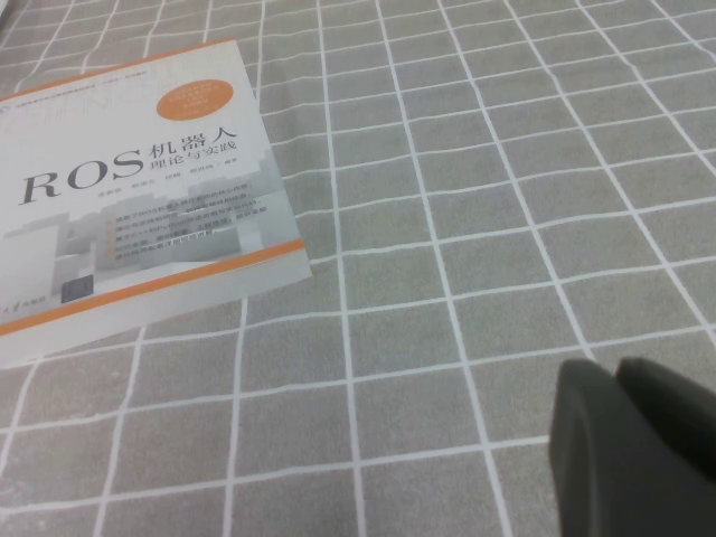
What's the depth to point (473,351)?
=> 10.5 inches
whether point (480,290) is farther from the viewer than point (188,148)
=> Nope
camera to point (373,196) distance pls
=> 13.8 inches
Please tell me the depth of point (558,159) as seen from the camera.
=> 13.6 inches
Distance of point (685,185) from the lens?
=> 12.4 inches
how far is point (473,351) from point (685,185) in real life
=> 5.4 inches
